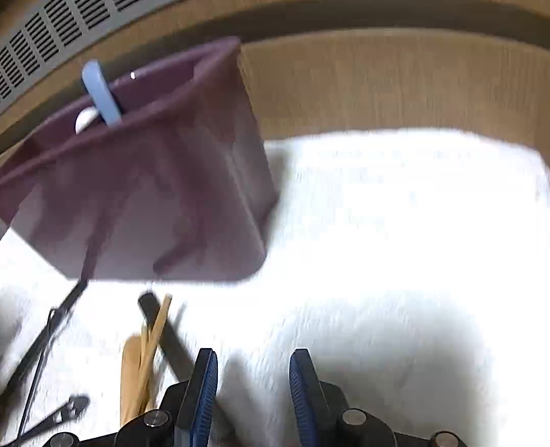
(1) Need depth of pixel (298,133) from the camera.
1. 25.6 cm
2. 6.6 cm
3. 13.0 cm
4. 3.3 cm
Solution: 1
(2) So how far away from us is pixel (146,389) in this picture?
1. 18.9 cm
2. 13.2 cm
Solution: 2
(3) Depth to pixel (184,414), please.
1. 7.2 cm
2. 4.9 cm
Solution: 1
